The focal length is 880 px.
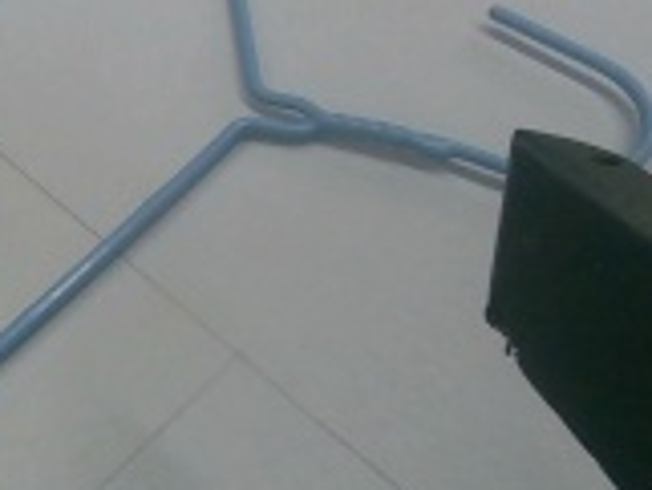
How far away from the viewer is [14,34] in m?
0.250

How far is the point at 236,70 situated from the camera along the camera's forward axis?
247 mm

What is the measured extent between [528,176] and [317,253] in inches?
4.52

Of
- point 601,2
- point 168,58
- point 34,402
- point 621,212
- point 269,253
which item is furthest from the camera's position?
point 601,2

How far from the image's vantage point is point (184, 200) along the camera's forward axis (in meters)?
0.220

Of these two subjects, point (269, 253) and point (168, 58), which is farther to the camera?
point (168, 58)

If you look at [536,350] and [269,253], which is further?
[269,253]

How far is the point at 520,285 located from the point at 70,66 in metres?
0.174

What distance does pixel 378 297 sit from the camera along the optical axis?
20.8 cm

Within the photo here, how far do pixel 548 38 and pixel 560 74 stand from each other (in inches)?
0.49

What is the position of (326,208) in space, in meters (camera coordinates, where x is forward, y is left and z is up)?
(0.221, 0.001, 0.009)

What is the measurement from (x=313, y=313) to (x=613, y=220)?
0.121m

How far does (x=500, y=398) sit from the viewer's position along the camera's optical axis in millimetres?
197

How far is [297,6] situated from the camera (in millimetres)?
263

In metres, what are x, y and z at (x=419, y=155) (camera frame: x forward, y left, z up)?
(0.233, -0.023, 0.023)

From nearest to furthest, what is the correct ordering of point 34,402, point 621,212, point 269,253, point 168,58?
point 621,212 → point 34,402 → point 269,253 → point 168,58

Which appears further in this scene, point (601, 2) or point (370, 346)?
point (601, 2)

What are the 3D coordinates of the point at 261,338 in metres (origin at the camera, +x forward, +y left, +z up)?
(0.200, 0.015, -0.021)

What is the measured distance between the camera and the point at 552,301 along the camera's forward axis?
0.328 feet

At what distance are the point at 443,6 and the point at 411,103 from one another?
0.135 feet

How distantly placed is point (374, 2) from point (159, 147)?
0.271 ft

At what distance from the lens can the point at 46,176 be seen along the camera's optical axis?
0.221 metres

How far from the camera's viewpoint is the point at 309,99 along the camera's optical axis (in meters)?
0.238
